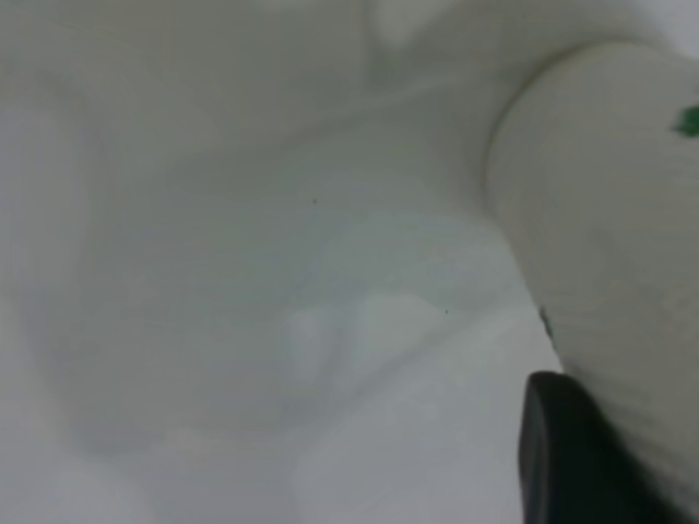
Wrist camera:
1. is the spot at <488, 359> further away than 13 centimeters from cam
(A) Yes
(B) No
A
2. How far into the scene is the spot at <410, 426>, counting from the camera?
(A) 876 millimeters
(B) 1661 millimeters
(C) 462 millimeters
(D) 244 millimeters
D
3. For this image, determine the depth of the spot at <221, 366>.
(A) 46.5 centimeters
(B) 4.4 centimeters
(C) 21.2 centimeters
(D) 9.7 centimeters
C
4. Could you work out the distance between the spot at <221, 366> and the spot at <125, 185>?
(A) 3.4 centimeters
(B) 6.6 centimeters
B
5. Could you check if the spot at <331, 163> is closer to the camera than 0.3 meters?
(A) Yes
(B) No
A
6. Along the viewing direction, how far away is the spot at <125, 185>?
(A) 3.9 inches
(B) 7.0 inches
B
